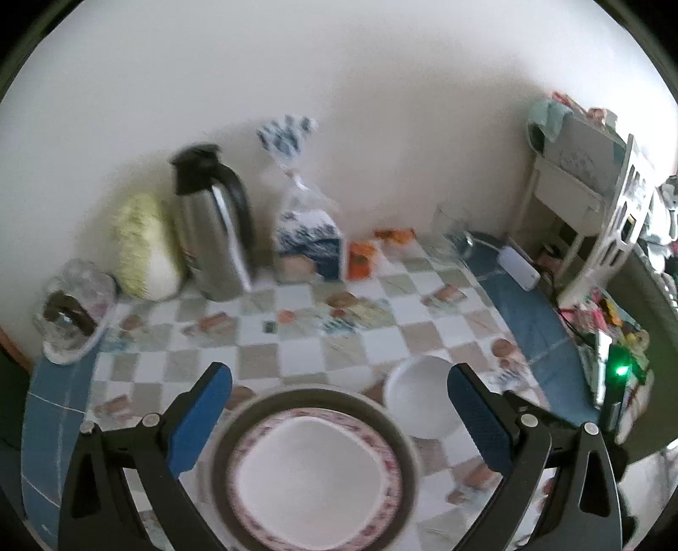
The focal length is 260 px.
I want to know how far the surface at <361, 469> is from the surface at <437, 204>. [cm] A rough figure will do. 56 centimeters.
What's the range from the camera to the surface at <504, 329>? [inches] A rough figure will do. 17 inches.
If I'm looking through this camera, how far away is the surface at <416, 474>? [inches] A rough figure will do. 9 inches.
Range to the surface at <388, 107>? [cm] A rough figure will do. 39 centimeters.
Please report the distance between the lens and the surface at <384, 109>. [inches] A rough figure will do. 15 inches.
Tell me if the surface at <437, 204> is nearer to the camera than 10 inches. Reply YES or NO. NO.
